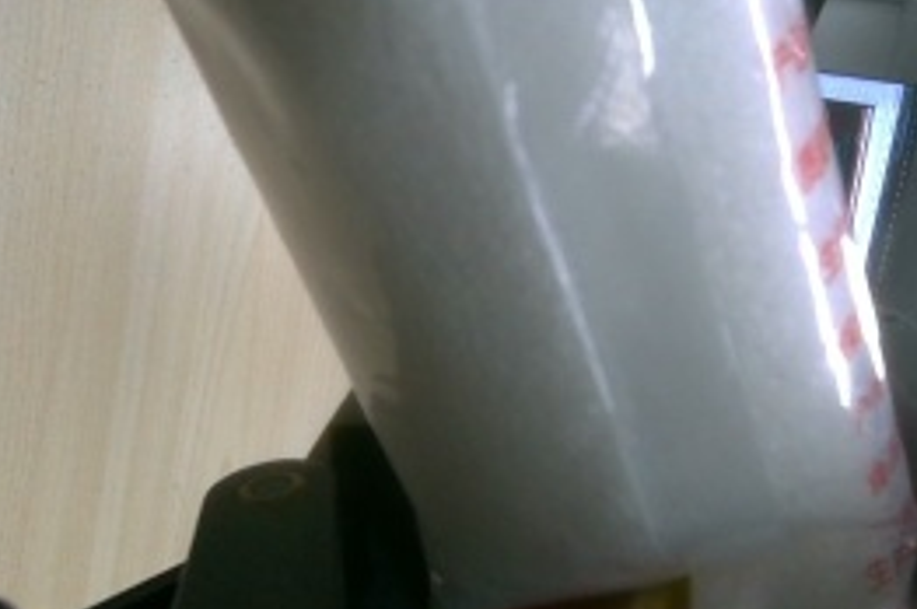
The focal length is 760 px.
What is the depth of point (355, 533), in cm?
7.1
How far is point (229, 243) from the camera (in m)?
0.208
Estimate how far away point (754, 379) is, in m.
0.066
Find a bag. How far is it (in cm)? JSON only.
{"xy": [586, 264], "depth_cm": 6.1}
